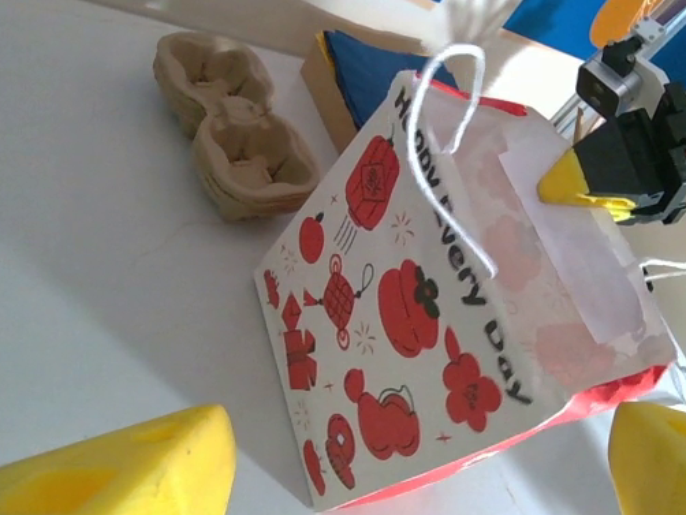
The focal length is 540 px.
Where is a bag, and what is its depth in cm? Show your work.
Location: (421, 362)
Edges: (367, 123), (503, 447)
Apparent span = sqrt((503 - 367)^2 + (447 - 123)^2) = 351 px
Physical span: about 19.9 cm
Depth = focal length * physical span / apparent span = 540 * 19.9 / 351 = 30.6 cm
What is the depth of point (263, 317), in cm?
47.5
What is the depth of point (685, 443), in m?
0.07
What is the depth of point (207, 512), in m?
0.08
